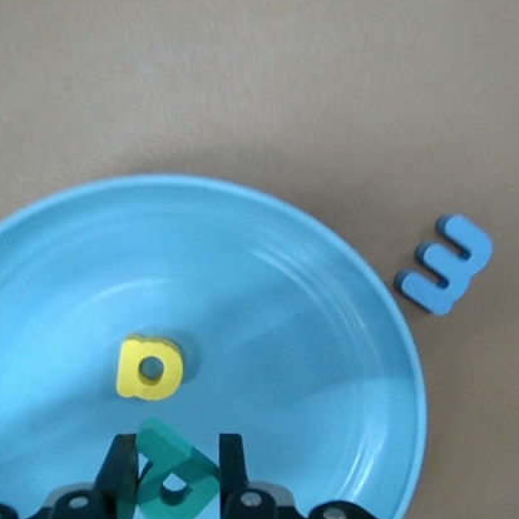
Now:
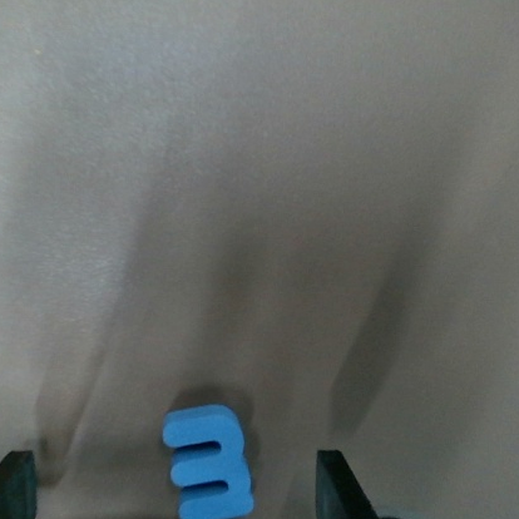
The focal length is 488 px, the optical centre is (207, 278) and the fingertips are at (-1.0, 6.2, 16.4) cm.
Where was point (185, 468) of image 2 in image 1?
[438, 254]
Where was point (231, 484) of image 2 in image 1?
[451, 286]
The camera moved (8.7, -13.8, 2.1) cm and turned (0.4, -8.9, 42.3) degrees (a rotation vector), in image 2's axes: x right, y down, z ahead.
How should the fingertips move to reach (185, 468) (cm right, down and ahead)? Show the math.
Match in image 1: (438, 254)
Lens distortion: small
Without the rotation = (438, 254) rotated by (-0.4, 8.9, -42.3) degrees = (447, 66)
Disparity in y = 66 - 468 = -402 px
Pixels from centre = 66 - 278 = -212 px
Depth = (focal length · move down - pixels from centre · move ahead) / disparity = (488 · (-13.8) - (-212) · 2.1) / (-402) = (-6734.4 - (-445.2)) / (-402) = -6289.2 / (-402) = 15.6 cm
Right of the camera = (x - centre x) · depth / focal length = (185 - 207) · 15.6 / 488 = -0.7 cm
Down from the camera = (y - centre y) · depth / focal length = (468 - 278) · 15.6 / 488 = 6.1 cm
Offset = (right, down, depth) - fingertips = (-0.7, 6.1, 15.6) - (-1.0, 6.2, 16.4) = (0.3, -0.1, -0.8) cm
Would closing now pinch that exact spot? yes
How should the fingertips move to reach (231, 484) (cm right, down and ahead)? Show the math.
Match in image 1: (451, 286)
Lens distortion: small
Without the rotation = (451, 286) rotated by (-0.4, 8.9, -42.3) degrees = (483, 81)
Disparity in y = 81 - 484 = -403 px
Pixels from centre = 81 - 278 = -197 px
Depth = (focal length · move down - pixels from centre · move ahead) / disparity = (488 · (-13.8) - (-197) · 2.1) / (-403) = (-6734.4 - (-413.7)) / (-403) = -6320.7 / (-403) = 15.7 cm
Right of the camera = (x - centre x) · depth / focal length = (231 - 207) · 15.7 / 488 = 0.8 cm
Down from the camera = (y - centre y) · depth / focal length = (484 - 278) · 15.7 / 488 = 6.6 cm
Offset = (right, down, depth) - fingertips = (0.8, 6.6, 15.7) - (-1.0, 6.2, 16.4) = (1.8, 0.4, -0.7) cm
Would closing now pinch that exact spot? yes
